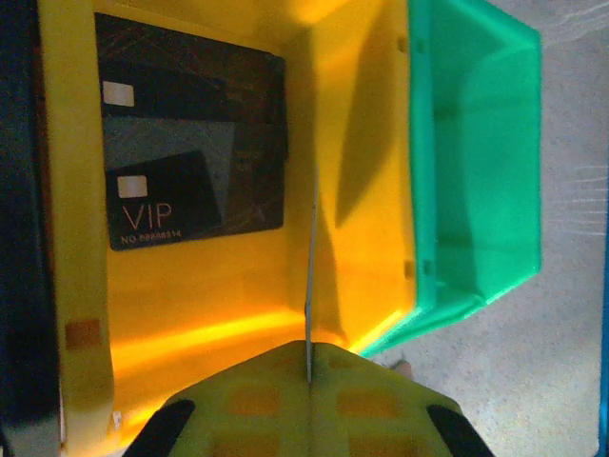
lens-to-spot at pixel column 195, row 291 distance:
0.17 m.
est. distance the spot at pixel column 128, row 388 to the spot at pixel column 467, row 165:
0.22 m.
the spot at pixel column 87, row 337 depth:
0.08 m.
